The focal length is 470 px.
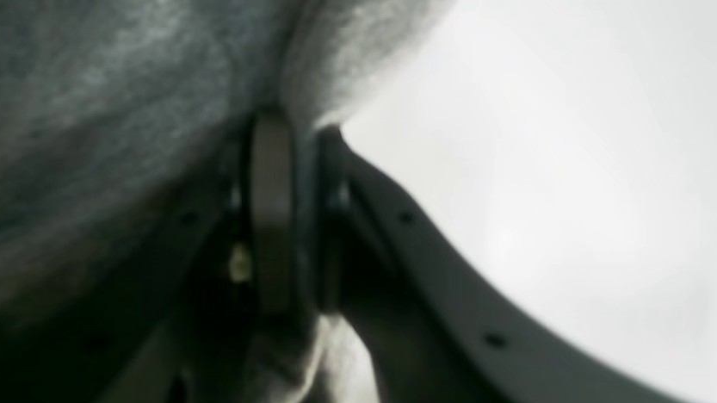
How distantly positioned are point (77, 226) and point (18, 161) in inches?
0.72

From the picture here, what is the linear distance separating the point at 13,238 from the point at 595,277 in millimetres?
152

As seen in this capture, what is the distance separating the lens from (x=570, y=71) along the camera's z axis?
0.149 metres

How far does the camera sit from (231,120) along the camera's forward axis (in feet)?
0.315

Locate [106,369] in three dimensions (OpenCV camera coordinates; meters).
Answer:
(-0.028, 0.019, 0.050)

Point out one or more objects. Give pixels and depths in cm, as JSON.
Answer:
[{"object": "T-shirt", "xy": [4, 34], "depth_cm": 8.9}]

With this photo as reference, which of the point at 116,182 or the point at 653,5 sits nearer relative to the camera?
the point at 116,182

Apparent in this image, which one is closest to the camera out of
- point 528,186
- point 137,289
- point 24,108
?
point 137,289

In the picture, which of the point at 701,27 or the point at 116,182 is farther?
the point at 701,27

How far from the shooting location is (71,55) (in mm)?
89

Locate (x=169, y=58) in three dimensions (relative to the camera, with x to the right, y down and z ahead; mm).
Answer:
(-40, -30, 94)

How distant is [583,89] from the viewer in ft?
0.491

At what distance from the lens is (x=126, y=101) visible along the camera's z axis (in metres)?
0.092

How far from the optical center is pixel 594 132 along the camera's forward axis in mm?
150

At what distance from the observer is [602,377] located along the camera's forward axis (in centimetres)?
5.7

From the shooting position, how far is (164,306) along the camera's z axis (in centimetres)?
6.0

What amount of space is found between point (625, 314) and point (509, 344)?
110mm

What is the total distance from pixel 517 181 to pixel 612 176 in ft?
0.094
